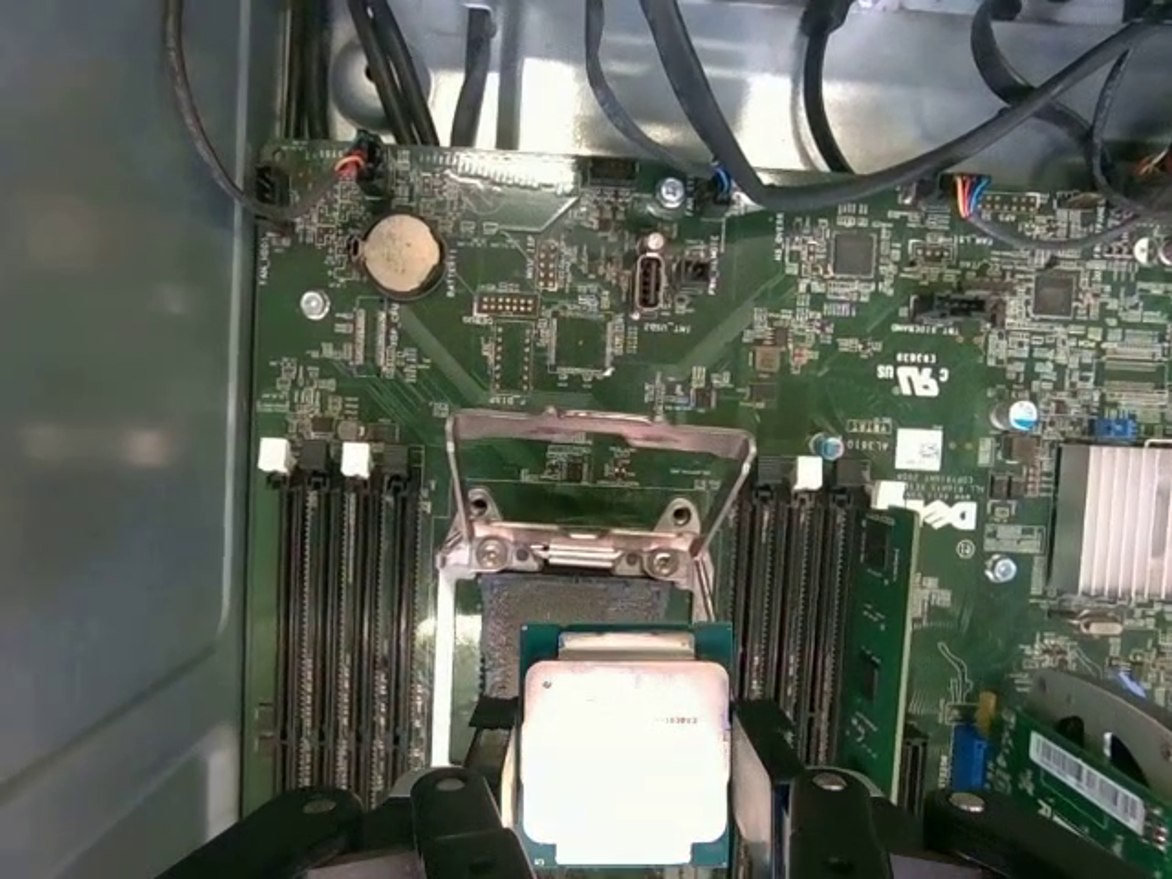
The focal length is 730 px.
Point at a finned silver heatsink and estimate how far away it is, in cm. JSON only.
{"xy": [1112, 522], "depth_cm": 19.6}
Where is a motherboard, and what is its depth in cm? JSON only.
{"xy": [892, 352], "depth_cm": 20.4}
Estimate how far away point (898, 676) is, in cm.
17.5
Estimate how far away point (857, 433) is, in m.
0.20
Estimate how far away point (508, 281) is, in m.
0.20
